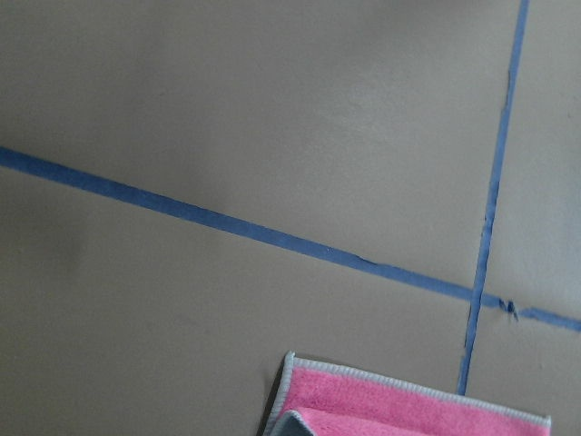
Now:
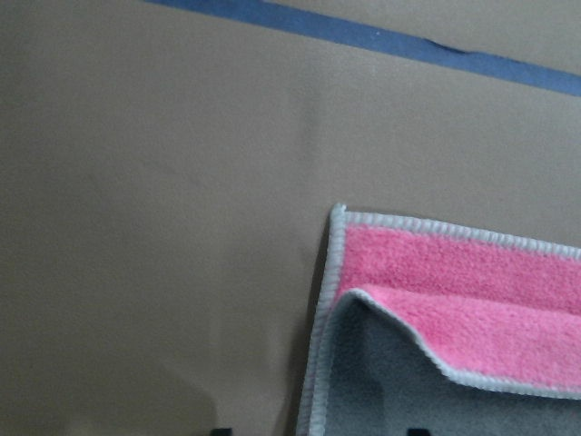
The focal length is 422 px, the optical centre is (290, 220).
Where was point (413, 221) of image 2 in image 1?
[333, 366]
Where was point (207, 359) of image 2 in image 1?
out of view
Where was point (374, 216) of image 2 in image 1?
[310, 362]
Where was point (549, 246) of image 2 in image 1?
[415, 387]
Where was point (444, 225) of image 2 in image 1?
[352, 370]
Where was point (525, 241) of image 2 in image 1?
[400, 382]
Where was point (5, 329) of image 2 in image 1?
[84, 414]
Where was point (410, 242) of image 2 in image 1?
[330, 379]
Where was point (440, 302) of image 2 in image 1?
[343, 418]
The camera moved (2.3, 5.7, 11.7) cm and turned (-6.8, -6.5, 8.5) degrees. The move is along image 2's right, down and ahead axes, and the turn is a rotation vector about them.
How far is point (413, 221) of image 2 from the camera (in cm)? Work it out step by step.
Match in image 1: (333, 366)
Lens distortion: small
Corrected for the turn = (333, 366) rotated by (6.8, 6.5, -8.5) degrees = (397, 303)
Shift in y = 303 - 221 = 82 px
Pixels from centre = 303 - 220 = 83 px
Depth = (focal length * move down - pixels from centre * move ahead) / shift = (422 * 5.7 - 83 * 11.7) / 82 = (2405.4 - 971.1) / 82 = 1434.3 / 82 = 17.5 cm
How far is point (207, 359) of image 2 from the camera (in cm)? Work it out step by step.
Match in image 1: out of view, so can't triangulate
Depth: about 15.6 cm
